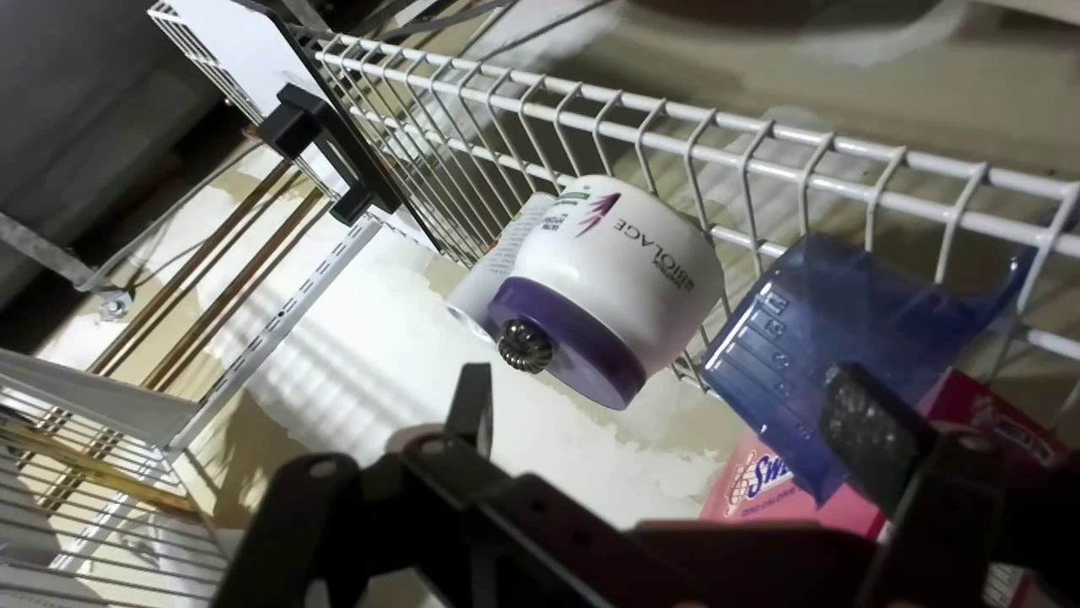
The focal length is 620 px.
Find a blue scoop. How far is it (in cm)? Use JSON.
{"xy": [830, 311], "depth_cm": 22.6}
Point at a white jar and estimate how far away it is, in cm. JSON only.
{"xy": [612, 285], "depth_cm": 28.7}
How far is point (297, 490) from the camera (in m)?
0.101
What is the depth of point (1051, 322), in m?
0.477
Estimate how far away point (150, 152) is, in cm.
102.9
